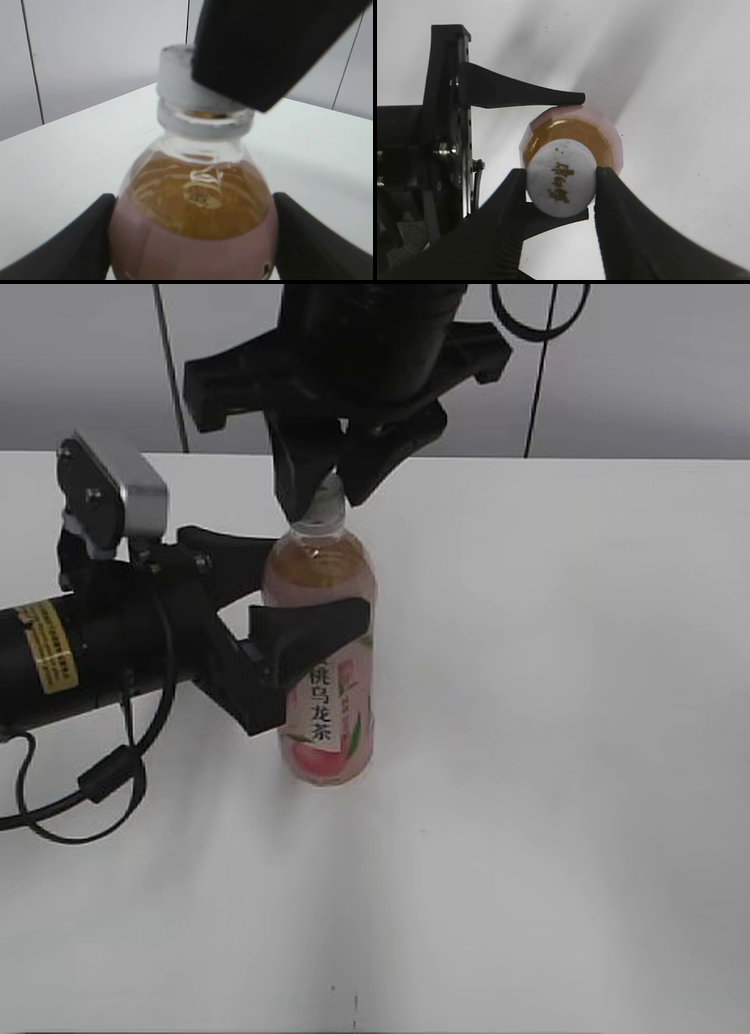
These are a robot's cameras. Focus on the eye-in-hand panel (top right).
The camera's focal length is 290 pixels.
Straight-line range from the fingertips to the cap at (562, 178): 0.9 cm.
